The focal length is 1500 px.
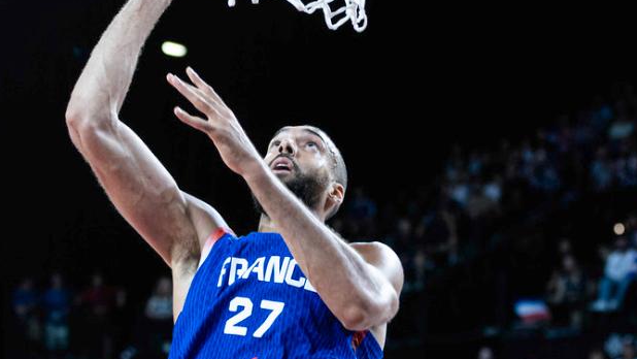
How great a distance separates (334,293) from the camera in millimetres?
3701

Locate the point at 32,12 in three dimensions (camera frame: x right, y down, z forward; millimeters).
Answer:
(-3897, -2268, 20189)

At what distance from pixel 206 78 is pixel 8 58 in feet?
9.92

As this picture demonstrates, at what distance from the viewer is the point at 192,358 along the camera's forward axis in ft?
12.8

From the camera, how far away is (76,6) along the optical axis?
19538mm

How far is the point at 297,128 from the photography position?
14.3ft

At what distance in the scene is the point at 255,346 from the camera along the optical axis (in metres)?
3.82

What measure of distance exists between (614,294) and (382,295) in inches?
425

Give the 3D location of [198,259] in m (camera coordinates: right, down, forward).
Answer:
(-0.33, 0.22, 4.13)

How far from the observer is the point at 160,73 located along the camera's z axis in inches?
797

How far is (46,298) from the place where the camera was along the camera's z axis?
1948 cm

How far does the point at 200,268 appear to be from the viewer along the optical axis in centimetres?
401

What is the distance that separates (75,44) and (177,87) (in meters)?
16.4

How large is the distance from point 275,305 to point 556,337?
1071 cm

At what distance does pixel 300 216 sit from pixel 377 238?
15.3m

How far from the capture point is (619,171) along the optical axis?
16907 millimetres

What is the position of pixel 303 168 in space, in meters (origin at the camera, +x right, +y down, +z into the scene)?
(-0.04, -0.03, 4.12)
